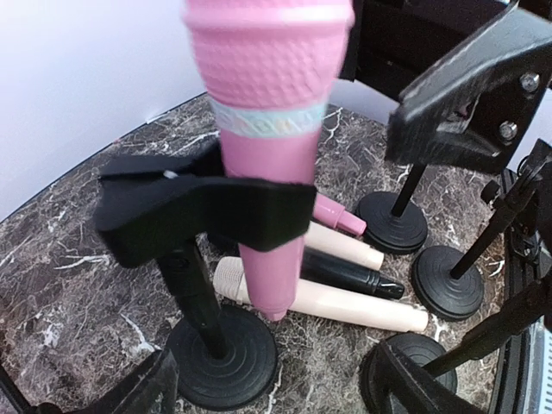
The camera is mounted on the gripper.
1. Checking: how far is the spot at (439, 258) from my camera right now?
Depth: 34.1 centimeters.
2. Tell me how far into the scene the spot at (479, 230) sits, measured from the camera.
Around 40.7 centimeters.
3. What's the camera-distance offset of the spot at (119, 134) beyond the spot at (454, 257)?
Depth difference is 20.0 centimeters.
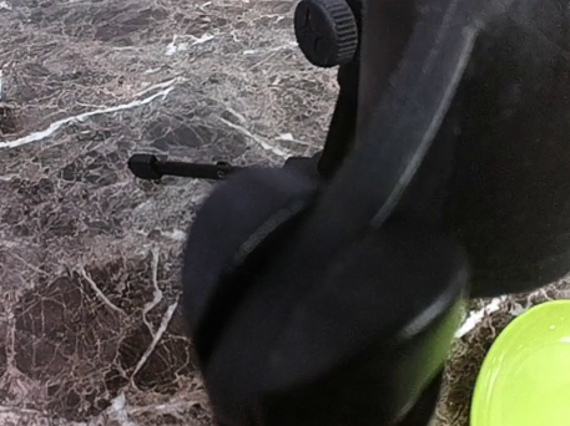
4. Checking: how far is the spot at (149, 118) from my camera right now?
Depth: 27.8 centimeters.
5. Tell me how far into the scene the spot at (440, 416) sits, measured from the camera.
Around 19.5 centimeters.
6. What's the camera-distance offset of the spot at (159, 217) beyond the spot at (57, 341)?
Depth difference is 4.6 centimeters.
